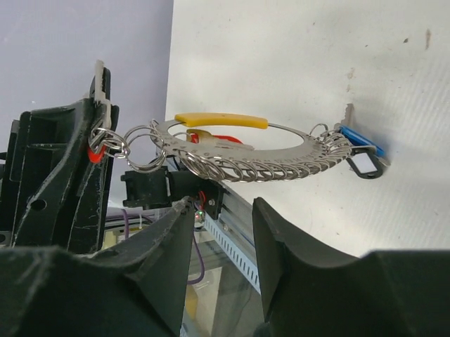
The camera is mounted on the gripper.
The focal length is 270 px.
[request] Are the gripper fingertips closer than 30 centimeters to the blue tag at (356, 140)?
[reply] Yes.
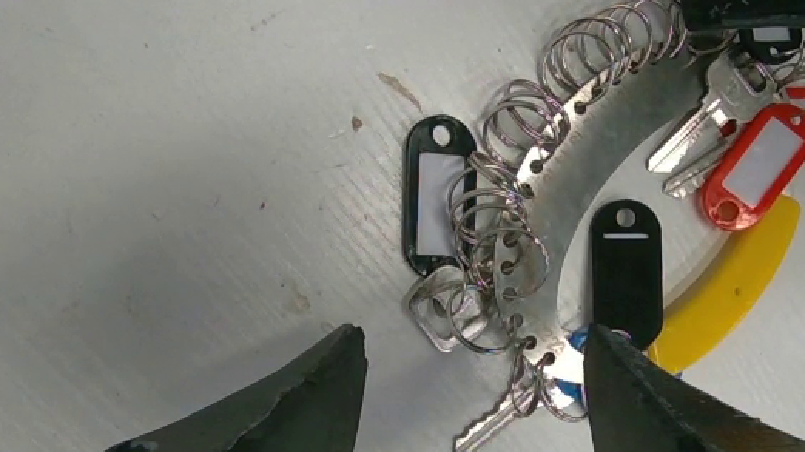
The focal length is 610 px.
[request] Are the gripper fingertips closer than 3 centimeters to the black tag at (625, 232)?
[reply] No.
